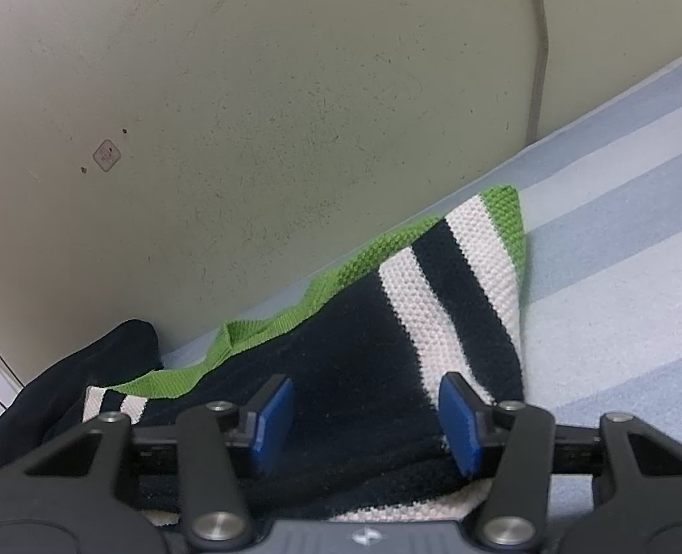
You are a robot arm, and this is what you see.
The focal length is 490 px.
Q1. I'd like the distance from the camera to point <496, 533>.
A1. Relative to the camera, point <496, 533> sits at a depth of 5.8 centimetres.

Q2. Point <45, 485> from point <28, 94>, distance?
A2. The estimated distance from point <28, 94> to point <45, 485> is 52.7 centimetres.

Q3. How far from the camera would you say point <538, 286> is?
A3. The distance from the camera to point <538, 286> is 26.4 centimetres.

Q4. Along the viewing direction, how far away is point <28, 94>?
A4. The distance between the camera and point <28, 94> comes out to 43.4 centimetres.

